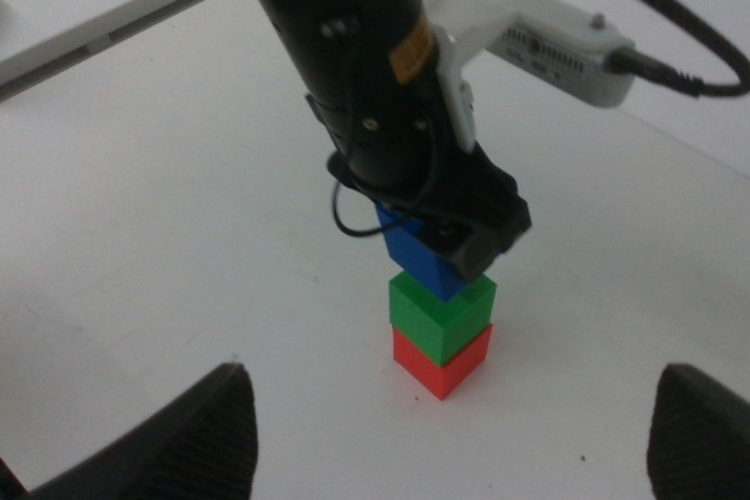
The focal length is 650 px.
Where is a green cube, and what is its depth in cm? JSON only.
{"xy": [438, 325], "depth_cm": 40.0}
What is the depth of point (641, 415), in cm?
48.0
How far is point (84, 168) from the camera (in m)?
0.604
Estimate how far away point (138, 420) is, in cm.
45.9
